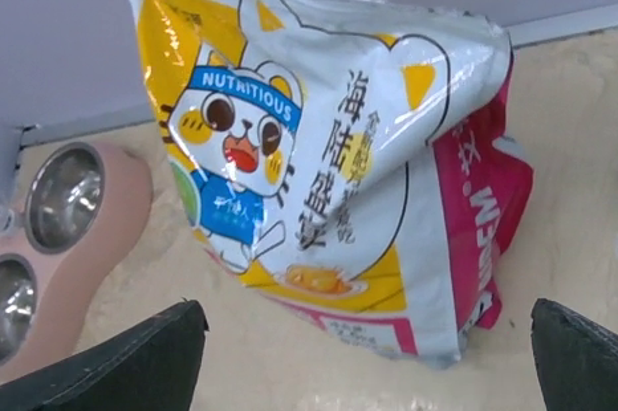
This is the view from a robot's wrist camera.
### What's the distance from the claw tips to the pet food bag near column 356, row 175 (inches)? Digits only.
6.3

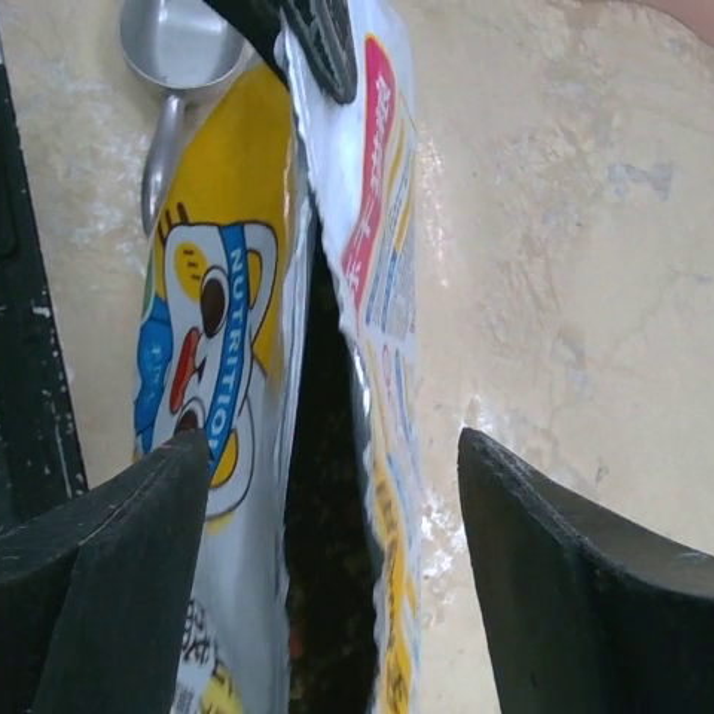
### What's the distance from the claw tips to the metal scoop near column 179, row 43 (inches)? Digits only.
15.9

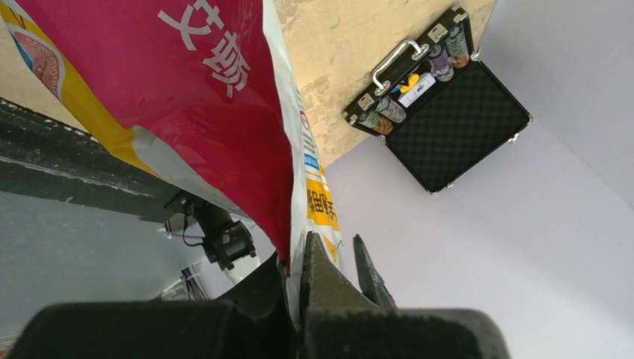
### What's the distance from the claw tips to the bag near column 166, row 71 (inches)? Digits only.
3.8

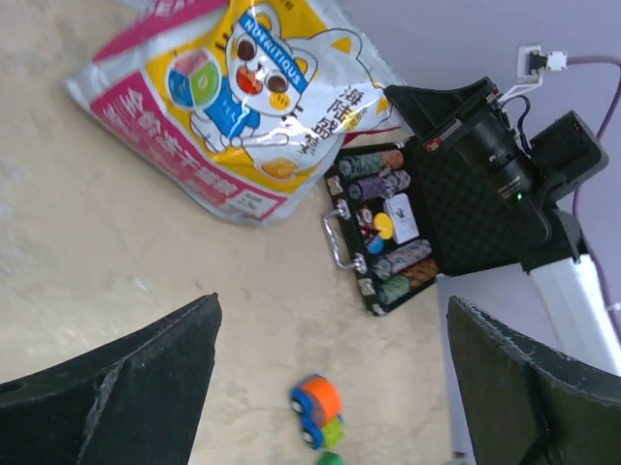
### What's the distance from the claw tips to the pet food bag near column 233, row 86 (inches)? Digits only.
14.0

